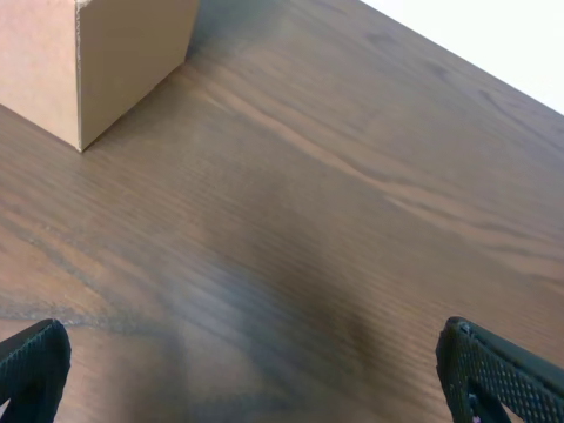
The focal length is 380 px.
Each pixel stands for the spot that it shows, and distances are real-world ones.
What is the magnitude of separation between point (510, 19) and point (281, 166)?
42.3 centimetres

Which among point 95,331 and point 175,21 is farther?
point 175,21

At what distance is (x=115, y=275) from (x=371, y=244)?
17.9 cm

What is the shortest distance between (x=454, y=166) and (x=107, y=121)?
1.048ft

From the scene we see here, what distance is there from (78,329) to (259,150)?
177 mm

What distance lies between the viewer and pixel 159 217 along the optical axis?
23.0 centimetres

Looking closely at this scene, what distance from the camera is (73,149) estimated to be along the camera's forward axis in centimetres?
23.1

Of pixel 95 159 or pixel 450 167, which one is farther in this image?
pixel 450 167

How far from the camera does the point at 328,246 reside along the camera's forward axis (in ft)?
0.886

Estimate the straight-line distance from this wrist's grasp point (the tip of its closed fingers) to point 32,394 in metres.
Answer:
0.050

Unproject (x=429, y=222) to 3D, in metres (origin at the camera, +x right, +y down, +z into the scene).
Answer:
(0.121, 0.009, 0.326)

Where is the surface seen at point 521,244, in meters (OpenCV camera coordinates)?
(0.213, 0.030, 0.360)

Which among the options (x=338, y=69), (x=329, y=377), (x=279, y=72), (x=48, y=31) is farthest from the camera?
(x=338, y=69)

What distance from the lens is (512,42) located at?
1.737 ft

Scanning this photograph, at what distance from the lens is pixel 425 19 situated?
53.7cm

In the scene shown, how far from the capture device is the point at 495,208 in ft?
1.228

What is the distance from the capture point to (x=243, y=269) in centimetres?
23.4

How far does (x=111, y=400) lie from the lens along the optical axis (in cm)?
16.9

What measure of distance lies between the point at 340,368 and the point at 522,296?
0.187m

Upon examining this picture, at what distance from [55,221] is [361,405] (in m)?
0.200

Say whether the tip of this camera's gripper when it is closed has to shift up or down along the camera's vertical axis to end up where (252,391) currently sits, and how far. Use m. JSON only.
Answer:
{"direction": "down", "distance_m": 0.059}

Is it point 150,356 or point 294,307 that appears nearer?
point 150,356

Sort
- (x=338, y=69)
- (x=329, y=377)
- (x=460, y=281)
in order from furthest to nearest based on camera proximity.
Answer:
(x=338, y=69) → (x=460, y=281) → (x=329, y=377)

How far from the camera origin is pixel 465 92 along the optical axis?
1.615 feet

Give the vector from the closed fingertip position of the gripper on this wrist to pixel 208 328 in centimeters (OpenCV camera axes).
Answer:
(-3.2, 2.9, 11.1)

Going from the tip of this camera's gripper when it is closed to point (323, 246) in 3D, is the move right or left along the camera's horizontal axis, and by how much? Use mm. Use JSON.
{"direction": "right", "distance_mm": 37}

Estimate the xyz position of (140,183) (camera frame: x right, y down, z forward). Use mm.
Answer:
(-91, -18, 237)
